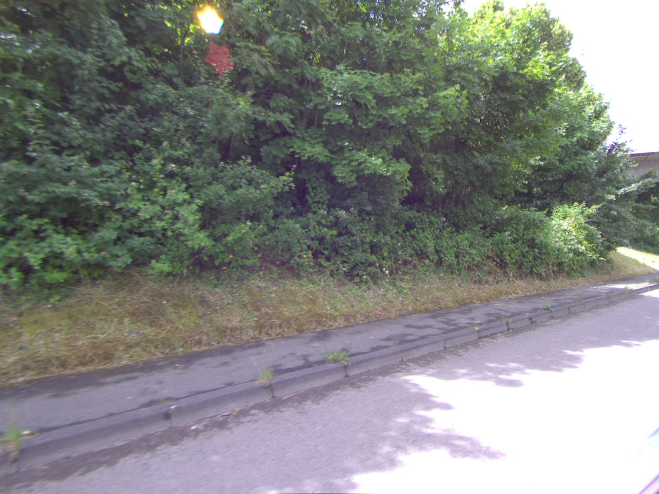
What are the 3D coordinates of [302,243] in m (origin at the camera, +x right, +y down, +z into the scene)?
(-0.50, -0.07, 7.74)

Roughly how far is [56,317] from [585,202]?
1632cm

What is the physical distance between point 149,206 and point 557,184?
16.6 metres

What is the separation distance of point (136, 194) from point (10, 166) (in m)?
1.38

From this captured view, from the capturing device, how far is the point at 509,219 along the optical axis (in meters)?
12.6

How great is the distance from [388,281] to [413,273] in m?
1.03

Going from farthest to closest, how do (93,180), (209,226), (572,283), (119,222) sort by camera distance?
(572,283)
(209,226)
(93,180)
(119,222)

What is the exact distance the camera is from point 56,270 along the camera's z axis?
16.8 ft

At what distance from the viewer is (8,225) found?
4918 millimetres

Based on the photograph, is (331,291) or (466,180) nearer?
(331,291)

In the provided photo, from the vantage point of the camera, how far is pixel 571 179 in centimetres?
1676

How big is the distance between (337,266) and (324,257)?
0.75m

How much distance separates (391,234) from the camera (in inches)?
373

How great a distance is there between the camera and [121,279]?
5534mm

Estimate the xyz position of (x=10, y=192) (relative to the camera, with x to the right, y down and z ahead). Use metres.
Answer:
(-3.83, -0.63, 4.85)

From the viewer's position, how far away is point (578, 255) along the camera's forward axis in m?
14.5

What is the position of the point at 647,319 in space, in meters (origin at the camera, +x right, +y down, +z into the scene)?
(6.42, 1.41, 8.36)

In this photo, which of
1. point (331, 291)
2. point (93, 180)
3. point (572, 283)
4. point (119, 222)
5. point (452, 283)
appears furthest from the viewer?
point (572, 283)

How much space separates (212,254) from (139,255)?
1024 millimetres

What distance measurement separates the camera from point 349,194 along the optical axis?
847 cm

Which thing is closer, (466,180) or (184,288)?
(184,288)

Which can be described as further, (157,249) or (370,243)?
(370,243)

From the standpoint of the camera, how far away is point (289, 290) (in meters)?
6.97
